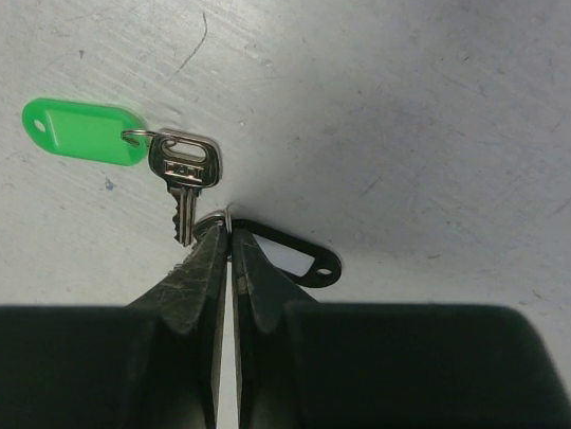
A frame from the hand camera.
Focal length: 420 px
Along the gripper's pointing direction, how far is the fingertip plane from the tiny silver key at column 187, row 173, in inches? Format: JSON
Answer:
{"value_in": 0.6}
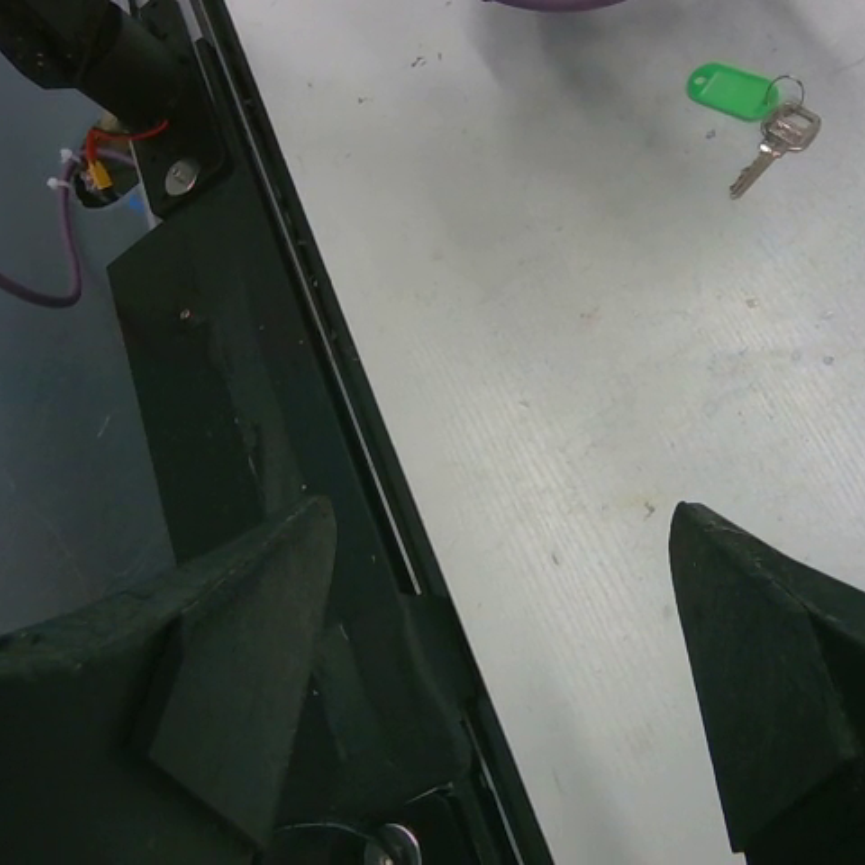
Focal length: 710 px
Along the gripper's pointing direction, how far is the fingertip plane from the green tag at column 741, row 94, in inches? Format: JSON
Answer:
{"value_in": 10.7}
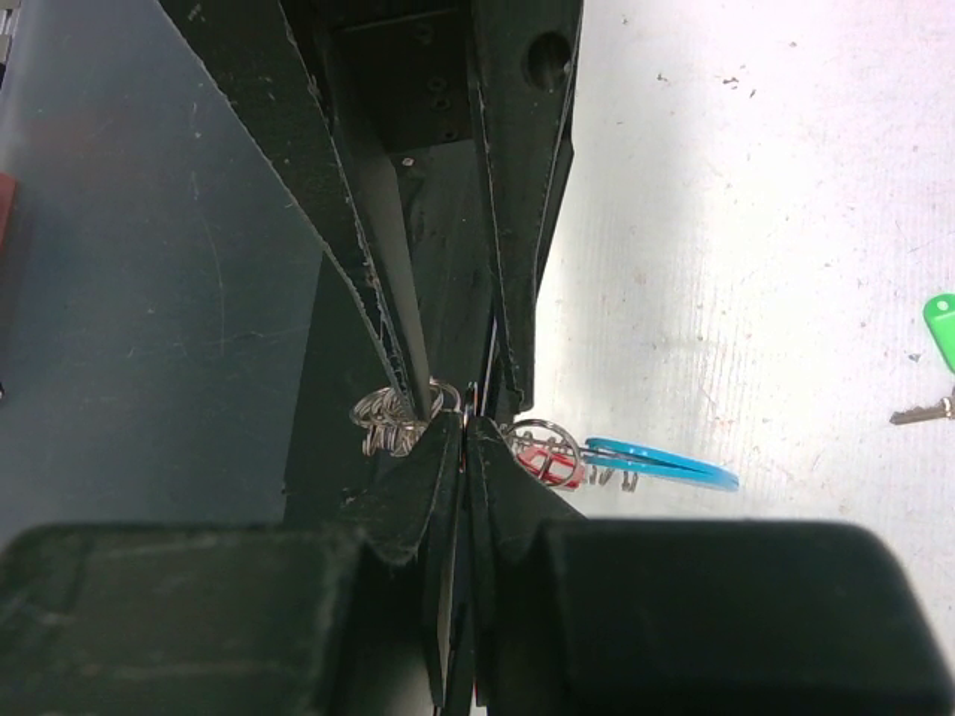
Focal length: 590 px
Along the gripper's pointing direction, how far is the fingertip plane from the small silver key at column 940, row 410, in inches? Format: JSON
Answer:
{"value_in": 4.0}
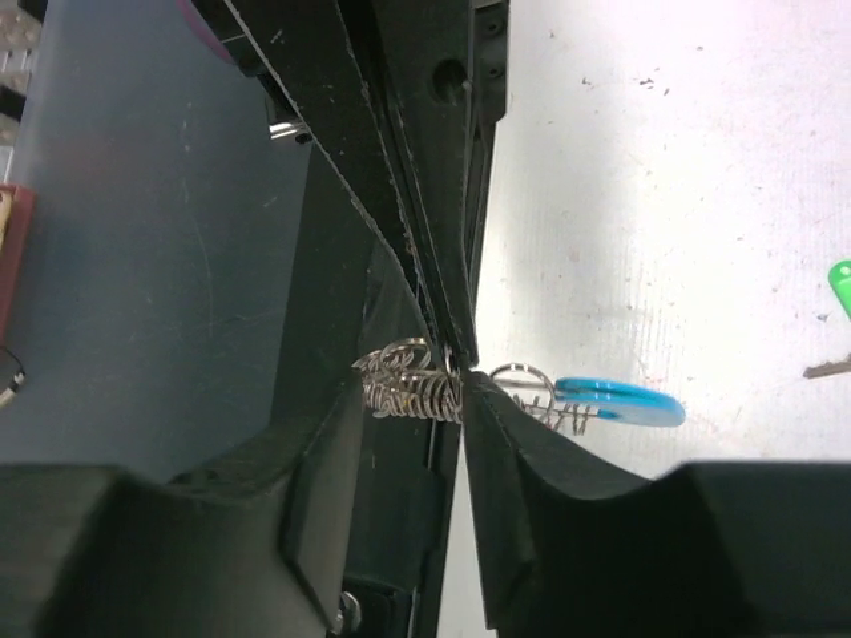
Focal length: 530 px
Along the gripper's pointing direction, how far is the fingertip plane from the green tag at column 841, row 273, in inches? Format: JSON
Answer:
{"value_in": 5.8}
